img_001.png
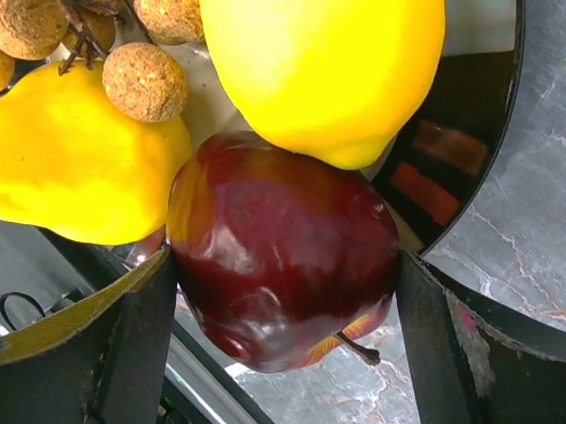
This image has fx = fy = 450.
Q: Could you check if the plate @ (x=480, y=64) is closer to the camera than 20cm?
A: yes
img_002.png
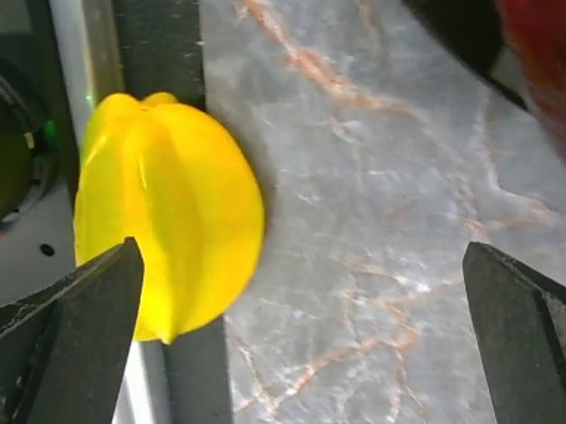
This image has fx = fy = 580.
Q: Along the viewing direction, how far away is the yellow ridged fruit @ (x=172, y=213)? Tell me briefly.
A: The camera is 17.2cm from the yellow ridged fruit @ (x=172, y=213).
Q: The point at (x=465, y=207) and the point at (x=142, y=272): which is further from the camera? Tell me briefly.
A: I'd go with the point at (x=465, y=207).
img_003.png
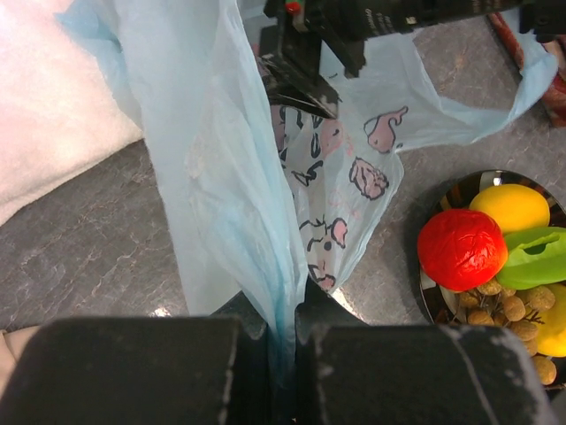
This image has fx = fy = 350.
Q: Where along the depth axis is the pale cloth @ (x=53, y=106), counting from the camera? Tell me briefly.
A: 28.8cm from the camera.
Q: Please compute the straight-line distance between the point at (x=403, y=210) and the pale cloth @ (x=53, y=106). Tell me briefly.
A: Around 35.6cm, point to point.
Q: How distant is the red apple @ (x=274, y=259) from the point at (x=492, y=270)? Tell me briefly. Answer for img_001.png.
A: 11.6cm
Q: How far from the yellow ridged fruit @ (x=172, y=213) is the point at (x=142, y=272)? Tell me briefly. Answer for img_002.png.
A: Around 2.2cm, point to point.
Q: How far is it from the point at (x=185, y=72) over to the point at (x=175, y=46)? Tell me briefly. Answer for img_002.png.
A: Somewhere around 1.0cm.
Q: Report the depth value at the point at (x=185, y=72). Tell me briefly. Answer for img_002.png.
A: Approximately 20.3cm.
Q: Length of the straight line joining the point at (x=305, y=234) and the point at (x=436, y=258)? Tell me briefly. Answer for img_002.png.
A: Approximately 4.8cm.
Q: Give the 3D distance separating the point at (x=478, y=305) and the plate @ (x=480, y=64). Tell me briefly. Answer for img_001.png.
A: Roughly 7.9cm.
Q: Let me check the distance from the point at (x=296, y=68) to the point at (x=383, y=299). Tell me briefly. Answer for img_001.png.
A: They're about 7.6cm apart.
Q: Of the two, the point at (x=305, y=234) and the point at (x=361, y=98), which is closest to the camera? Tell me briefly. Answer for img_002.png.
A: Going with the point at (x=361, y=98).
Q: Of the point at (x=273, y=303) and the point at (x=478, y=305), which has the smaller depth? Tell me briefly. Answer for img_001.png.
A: That's the point at (x=478, y=305).
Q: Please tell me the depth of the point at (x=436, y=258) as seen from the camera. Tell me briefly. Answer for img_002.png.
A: Its depth is about 20.5cm.
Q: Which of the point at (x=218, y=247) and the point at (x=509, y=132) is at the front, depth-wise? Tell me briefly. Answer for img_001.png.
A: That's the point at (x=218, y=247).
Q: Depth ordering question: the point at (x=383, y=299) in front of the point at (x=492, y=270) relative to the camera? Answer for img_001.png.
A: yes
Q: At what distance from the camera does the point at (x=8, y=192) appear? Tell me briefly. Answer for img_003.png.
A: Estimated at 28.4cm.
